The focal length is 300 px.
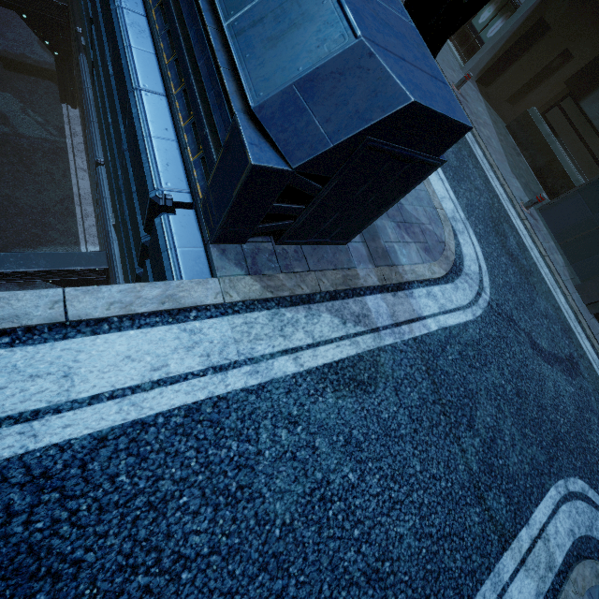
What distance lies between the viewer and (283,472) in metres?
2.67

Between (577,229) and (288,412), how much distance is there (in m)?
11.4

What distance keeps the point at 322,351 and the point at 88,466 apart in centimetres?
224

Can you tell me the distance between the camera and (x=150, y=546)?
2.04m

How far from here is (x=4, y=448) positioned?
6.13ft

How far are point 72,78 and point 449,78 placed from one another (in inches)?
681

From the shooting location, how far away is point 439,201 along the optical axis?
6.42 meters

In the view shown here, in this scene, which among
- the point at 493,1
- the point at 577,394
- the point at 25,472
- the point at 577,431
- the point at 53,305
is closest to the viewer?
the point at 25,472

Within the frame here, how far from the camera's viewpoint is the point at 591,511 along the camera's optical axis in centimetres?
492

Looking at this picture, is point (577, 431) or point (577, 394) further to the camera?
point (577, 394)

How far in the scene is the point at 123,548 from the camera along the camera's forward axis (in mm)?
1968

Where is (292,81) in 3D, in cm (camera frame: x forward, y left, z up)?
(226, 5, 164)

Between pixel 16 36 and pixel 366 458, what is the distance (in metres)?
25.8

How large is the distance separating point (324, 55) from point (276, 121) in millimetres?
552

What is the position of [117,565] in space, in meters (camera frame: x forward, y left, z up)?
(1.92, 1.17, -1.71)

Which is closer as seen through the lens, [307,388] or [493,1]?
[307,388]

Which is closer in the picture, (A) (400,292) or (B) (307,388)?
(B) (307,388)

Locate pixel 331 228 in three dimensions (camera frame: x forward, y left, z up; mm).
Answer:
(3686, -397, 870)

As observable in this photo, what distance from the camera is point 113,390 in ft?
7.43

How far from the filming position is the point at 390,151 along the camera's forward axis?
2607mm

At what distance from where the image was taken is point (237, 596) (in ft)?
7.13

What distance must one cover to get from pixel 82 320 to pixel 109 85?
15.6ft

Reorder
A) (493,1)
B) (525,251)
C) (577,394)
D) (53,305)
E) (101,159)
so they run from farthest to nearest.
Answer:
(493,1) > (101,159) > (525,251) > (577,394) > (53,305)
